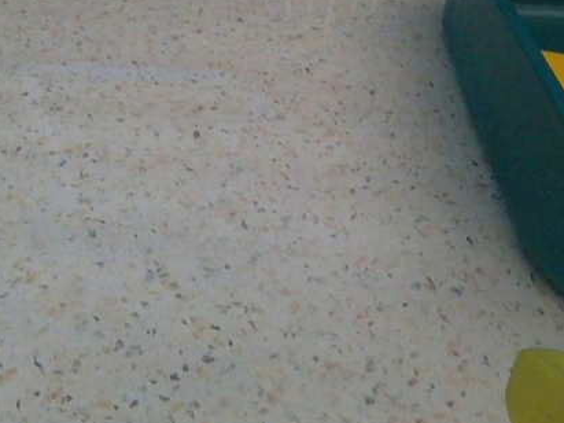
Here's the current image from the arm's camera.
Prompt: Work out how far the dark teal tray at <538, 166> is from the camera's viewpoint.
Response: approx. 194 millimeters

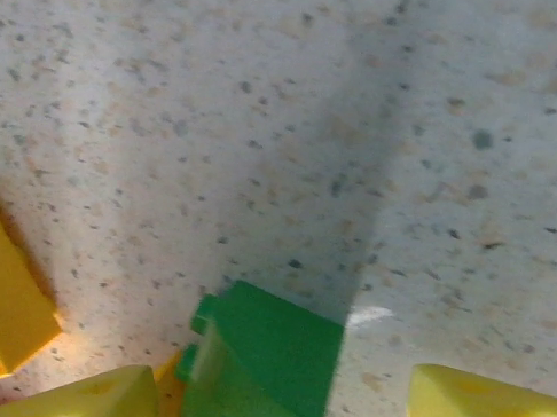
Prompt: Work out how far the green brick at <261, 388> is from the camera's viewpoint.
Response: approx. 78 millimeters

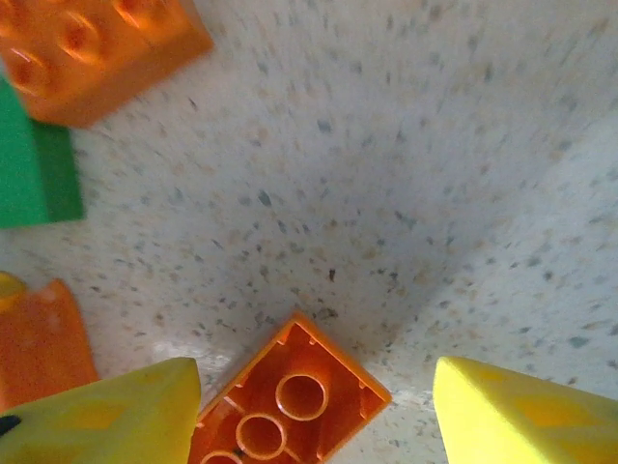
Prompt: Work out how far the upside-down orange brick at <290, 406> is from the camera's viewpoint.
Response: approx. 92 millimeters

